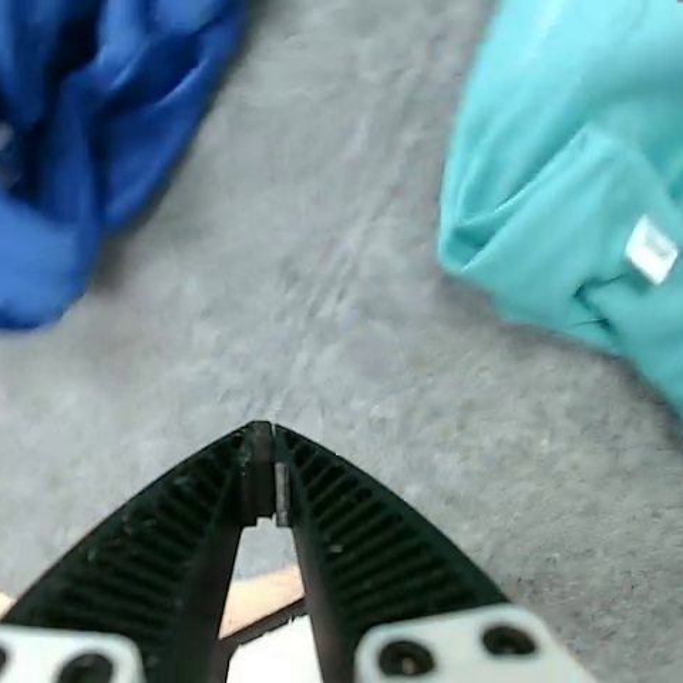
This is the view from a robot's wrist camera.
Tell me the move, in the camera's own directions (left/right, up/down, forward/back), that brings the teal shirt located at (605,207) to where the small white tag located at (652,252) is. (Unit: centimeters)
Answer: right by 1.6 cm, then down by 1.3 cm, then forward by 0.3 cm
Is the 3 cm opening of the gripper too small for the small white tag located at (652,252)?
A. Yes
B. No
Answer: B
